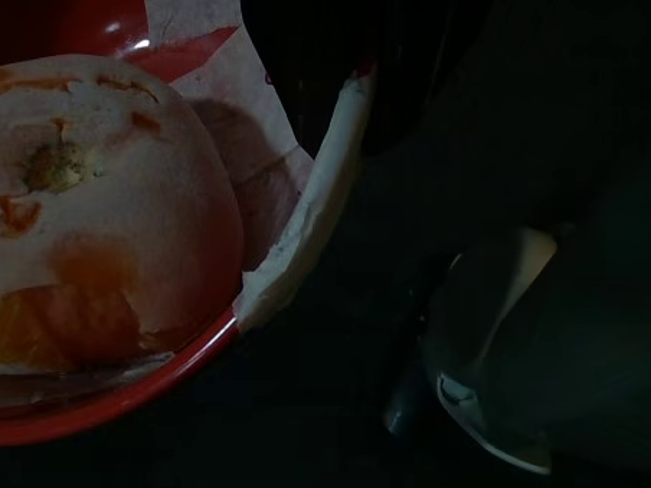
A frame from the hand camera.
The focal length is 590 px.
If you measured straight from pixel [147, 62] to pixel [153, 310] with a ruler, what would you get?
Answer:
84 mm
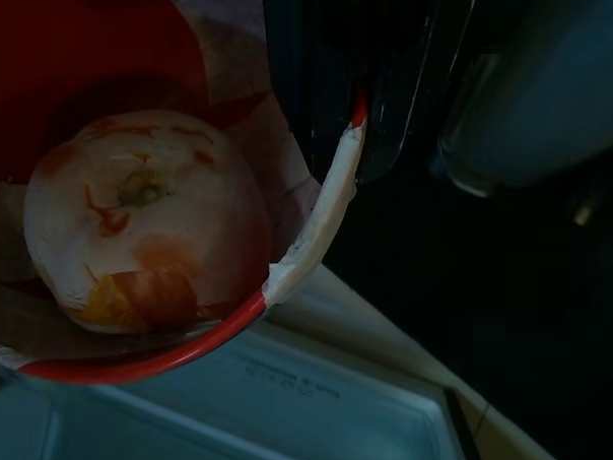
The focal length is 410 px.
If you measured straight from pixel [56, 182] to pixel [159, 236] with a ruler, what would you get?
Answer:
34 mm
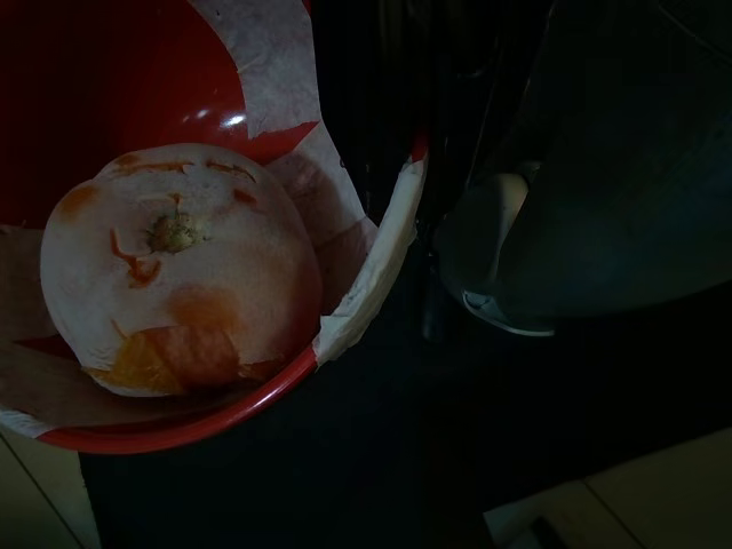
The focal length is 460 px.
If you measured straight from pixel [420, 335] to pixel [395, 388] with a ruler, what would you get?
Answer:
83 mm
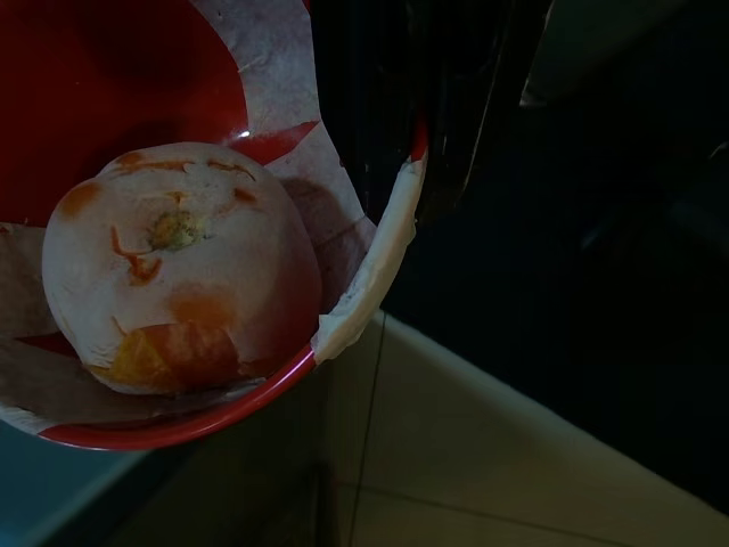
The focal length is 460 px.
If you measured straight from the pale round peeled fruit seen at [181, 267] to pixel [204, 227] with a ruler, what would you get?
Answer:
10 mm
